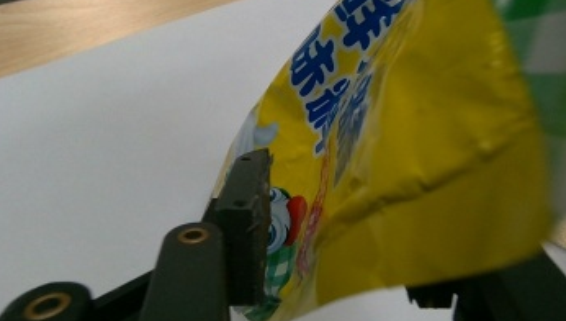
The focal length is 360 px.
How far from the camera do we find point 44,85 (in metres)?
0.235

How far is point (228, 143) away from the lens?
23.9 centimetres

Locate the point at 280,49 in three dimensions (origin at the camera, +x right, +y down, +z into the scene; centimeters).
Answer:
(-0.2, -9.1, 29.5)

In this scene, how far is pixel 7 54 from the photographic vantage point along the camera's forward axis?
0.857 ft

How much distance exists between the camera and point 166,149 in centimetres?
22.7

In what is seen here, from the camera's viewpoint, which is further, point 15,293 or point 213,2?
point 213,2

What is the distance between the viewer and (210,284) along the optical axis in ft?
0.196

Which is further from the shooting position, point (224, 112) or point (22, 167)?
point (224, 112)

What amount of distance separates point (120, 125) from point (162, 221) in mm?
73

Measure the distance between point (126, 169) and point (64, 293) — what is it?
0.545ft

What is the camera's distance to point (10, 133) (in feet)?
0.698

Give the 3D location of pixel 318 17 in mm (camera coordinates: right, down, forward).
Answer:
(32, -130, 325)

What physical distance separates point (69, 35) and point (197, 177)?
169mm

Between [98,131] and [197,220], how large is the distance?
8.6cm

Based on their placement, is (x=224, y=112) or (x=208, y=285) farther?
(x=224, y=112)

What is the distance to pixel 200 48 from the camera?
0.911 ft

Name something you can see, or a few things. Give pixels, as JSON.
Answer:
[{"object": "yellow snack pouch", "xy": [399, 166]}]

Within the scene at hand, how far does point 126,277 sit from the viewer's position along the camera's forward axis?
18.3 centimetres
